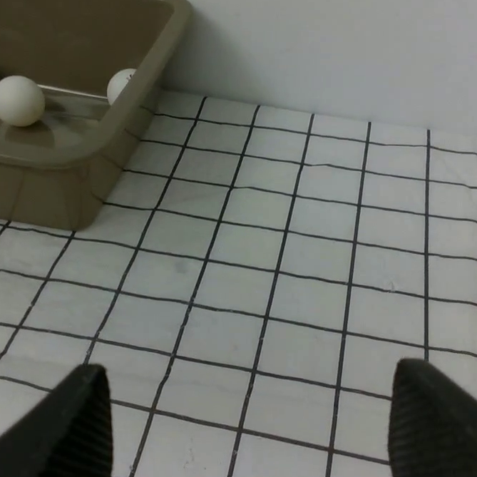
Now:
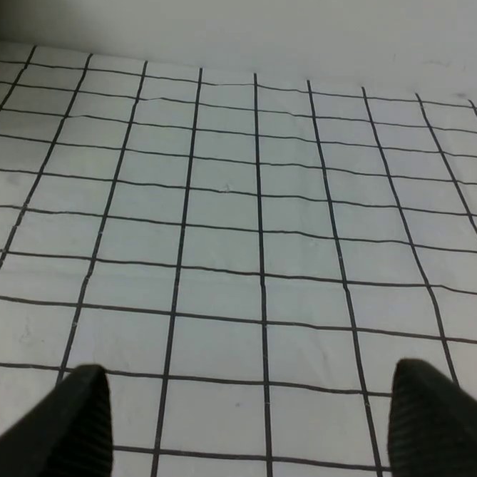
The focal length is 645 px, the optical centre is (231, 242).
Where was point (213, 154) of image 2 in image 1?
[378, 239]
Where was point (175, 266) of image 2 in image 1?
[334, 387]
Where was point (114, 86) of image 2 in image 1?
[279, 148]
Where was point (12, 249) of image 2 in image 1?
[179, 353]
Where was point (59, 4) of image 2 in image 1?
[230, 58]
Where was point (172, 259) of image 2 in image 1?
[332, 378]
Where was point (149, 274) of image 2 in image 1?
[308, 395]
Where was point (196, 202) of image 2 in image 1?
[358, 304]
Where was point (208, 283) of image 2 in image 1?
[368, 412]
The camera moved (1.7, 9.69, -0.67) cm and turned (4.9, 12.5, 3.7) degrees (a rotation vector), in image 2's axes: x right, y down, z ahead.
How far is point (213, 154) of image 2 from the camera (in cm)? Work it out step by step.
In image 1: (378, 239)
Lens distortion: small
With the camera's turn undone = (378, 239) rotated by (-4.9, -12.5, -3.7) degrees = (236, 289)
Shift in y = 289 - 154 = 135 px
Pixels from centre = 289 - 242 = 47 px
Depth = (focal length * move down - pixels from centre * move ahead) / shift = (645 * 9.69 - 47 * (-0.67)) / 135 = (6250.05 - (-31.49)) / 135 = 6281.54 / 135 = 46.5 cm
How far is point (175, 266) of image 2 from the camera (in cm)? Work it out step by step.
In image 1: (334, 387)
Lens distortion: small
With the camera's turn undone = (334, 387) rotated by (-4.9, -12.5, -3.7) degrees = (204, 442)
Shift in y = 442 - 266 = 176 px
Pixels from centre = 442 - 242 = 200 px
Depth = (focal length * move down - pixels from centre * move ahead) / shift = (645 * 9.69 - 200 * (-0.67)) / 176 = (6250.05 - (-134)) / 176 = 6384.05 / 176 = 36.3 cm
